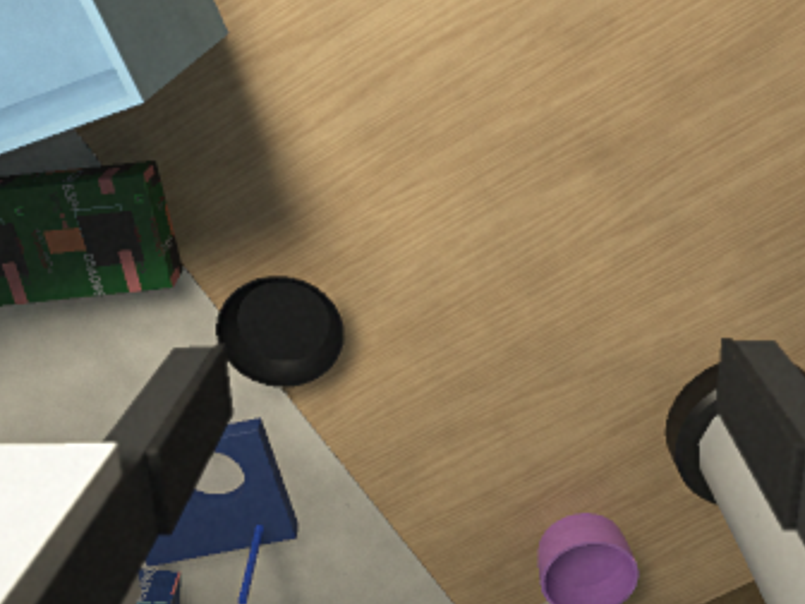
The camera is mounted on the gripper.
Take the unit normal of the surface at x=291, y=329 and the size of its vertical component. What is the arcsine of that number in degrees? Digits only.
90
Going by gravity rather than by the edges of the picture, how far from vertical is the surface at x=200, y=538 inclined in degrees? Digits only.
90
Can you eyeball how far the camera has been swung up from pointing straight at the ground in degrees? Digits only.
28
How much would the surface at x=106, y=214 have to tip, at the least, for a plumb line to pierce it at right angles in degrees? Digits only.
0
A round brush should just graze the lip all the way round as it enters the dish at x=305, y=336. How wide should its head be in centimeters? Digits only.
6
